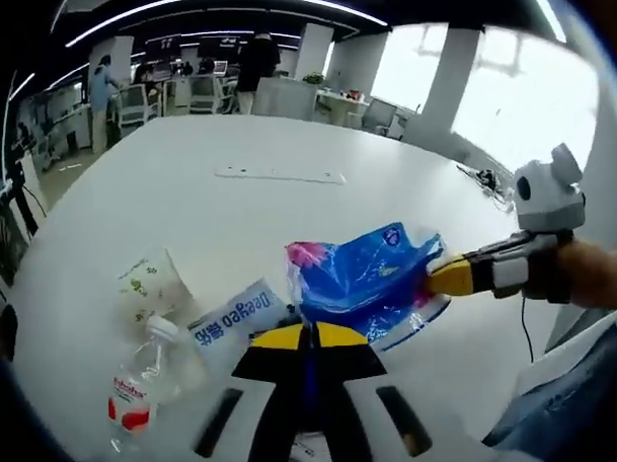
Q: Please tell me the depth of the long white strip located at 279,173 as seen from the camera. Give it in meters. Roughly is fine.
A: 0.46 m
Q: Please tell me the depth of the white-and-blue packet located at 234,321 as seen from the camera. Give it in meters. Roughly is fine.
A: 0.19 m
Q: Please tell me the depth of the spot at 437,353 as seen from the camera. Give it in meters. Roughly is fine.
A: 0.21 m
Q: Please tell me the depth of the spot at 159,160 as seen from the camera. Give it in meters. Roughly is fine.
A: 0.42 m
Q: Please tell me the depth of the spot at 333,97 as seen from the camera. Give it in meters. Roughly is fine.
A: 2.81 m
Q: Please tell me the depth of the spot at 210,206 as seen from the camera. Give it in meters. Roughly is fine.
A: 0.33 m
